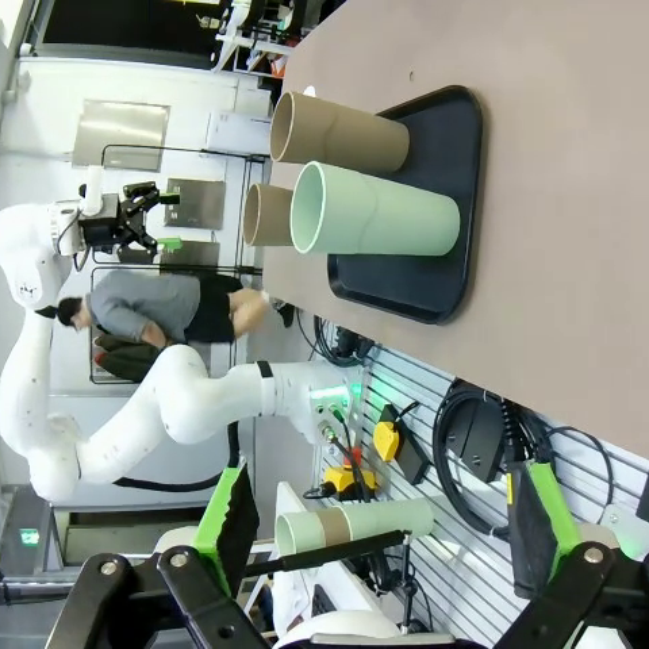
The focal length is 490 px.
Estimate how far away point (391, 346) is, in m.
0.619
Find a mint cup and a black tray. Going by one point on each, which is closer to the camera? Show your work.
Mint cup: pixel (346, 212), depth ≈ 42.3 cm
Black tray: pixel (421, 290), depth ≈ 56.0 cm
Compare the depths: 42.3 < 56.0
Answer: mint cup
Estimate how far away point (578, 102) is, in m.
0.352
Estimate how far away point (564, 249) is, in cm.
37.7
